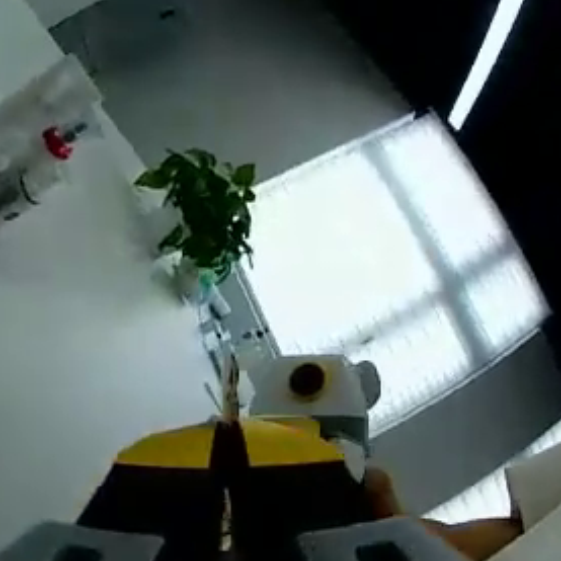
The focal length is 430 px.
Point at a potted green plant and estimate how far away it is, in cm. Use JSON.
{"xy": [211, 195], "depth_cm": 120.2}
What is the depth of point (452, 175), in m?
2.653
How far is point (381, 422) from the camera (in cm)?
227.8
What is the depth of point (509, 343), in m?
2.273
